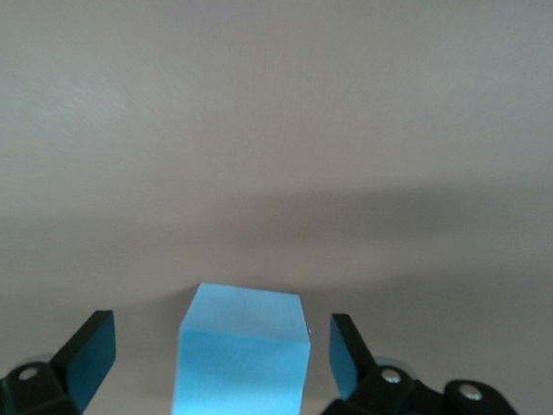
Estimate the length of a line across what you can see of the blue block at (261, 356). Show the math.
True size ~ 5.7 cm
Edges: (177, 347), (308, 361)
Size in pixels = sqrt((308 - 177)**2 + (361 - 347)**2) = 132 px
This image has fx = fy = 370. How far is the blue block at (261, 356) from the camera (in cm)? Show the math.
Depth = focal length * true size / size in pixels = 370 * 5.7 / 132 = 16.0 cm
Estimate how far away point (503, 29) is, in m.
0.200
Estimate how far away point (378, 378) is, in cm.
10.4
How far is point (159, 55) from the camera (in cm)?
20.6
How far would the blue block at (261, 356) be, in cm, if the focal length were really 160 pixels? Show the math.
Depth = focal length * true size / size in pixels = 160 * 5.7 / 132 = 6.9 cm
